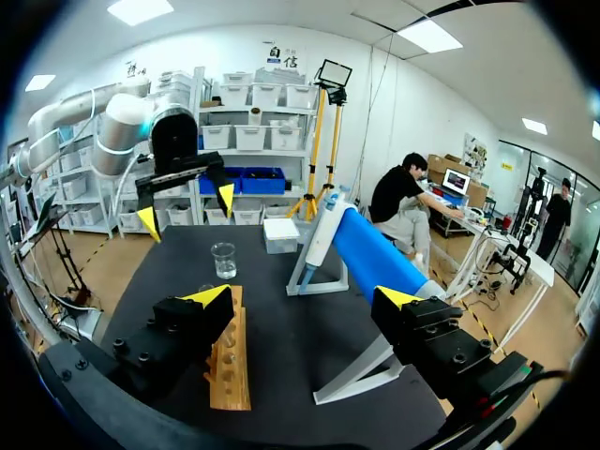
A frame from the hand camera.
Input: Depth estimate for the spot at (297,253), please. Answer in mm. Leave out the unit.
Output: 647
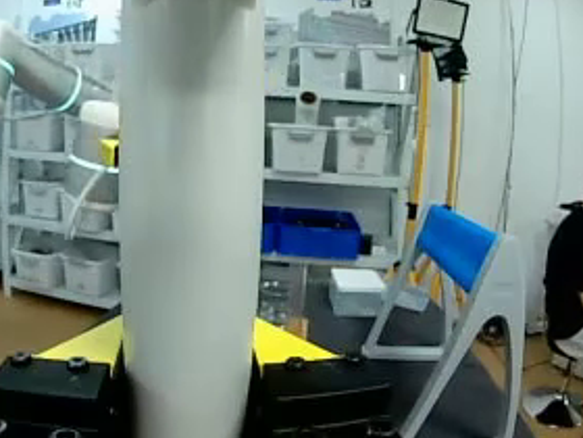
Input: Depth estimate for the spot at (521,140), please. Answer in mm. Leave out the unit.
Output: 2673
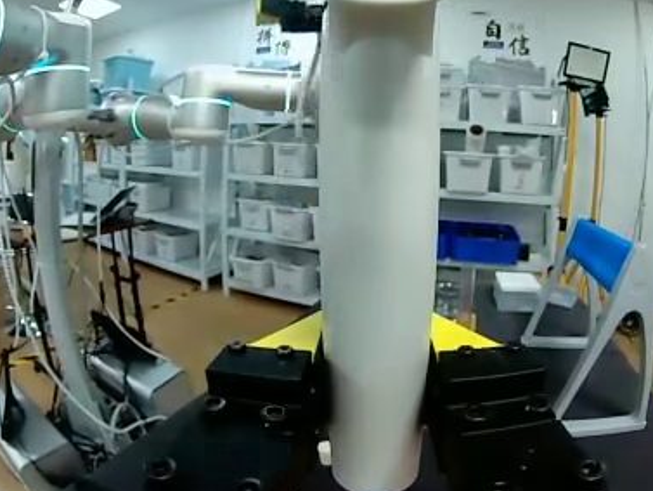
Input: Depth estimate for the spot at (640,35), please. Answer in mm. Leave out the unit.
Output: 1693
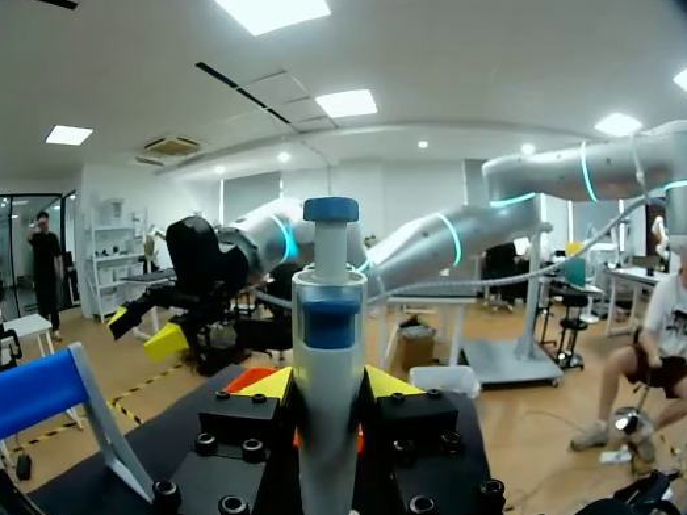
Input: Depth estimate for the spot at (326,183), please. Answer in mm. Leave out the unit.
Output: 5408
